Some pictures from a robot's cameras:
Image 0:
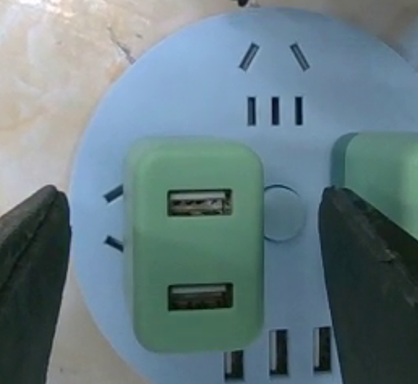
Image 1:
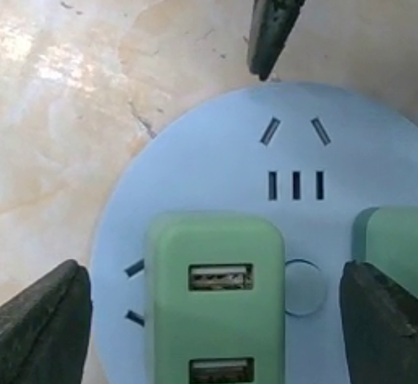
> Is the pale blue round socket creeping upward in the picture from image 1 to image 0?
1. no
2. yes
2
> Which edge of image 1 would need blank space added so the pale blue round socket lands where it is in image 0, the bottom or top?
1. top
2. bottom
2
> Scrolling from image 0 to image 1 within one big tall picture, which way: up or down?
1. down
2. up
2
